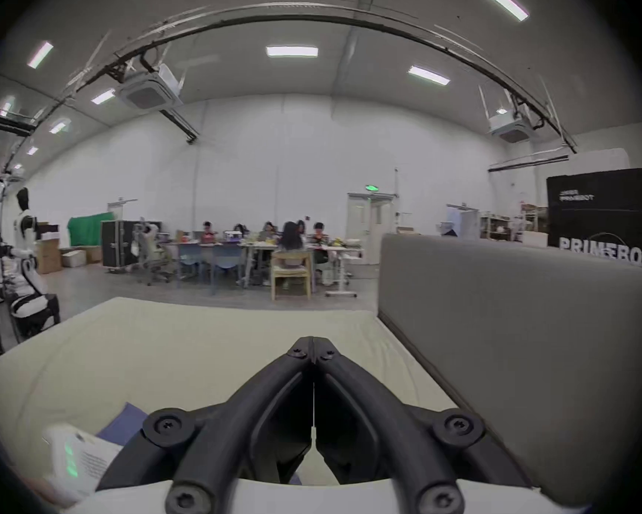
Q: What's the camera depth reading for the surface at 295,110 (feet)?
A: 18.0
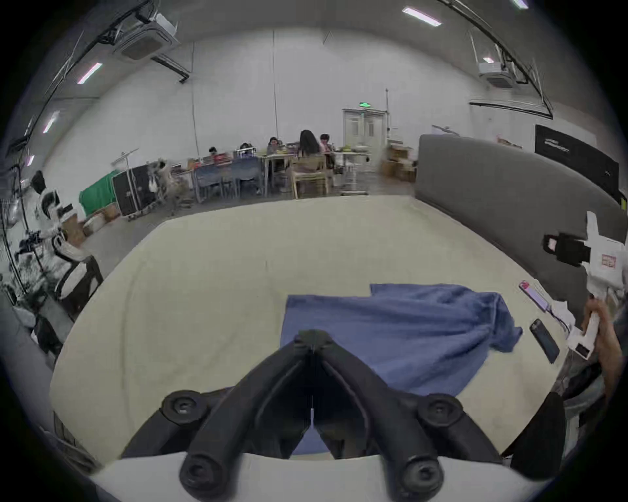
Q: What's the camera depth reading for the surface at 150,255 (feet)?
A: 2.3
